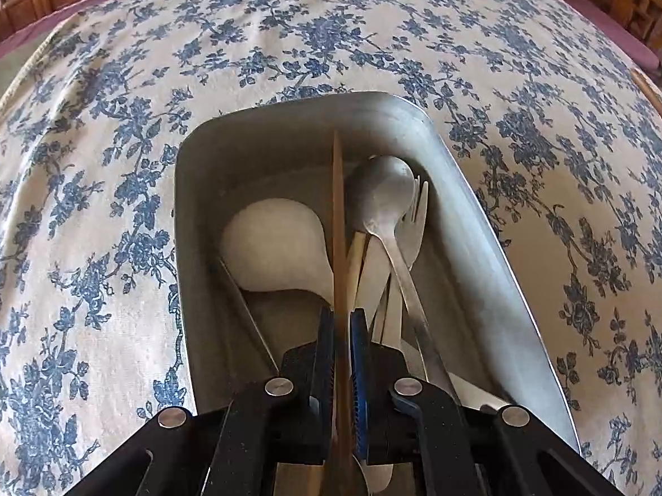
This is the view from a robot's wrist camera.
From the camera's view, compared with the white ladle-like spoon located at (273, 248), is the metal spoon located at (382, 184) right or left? right
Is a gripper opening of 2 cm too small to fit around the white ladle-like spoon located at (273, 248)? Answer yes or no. Yes.
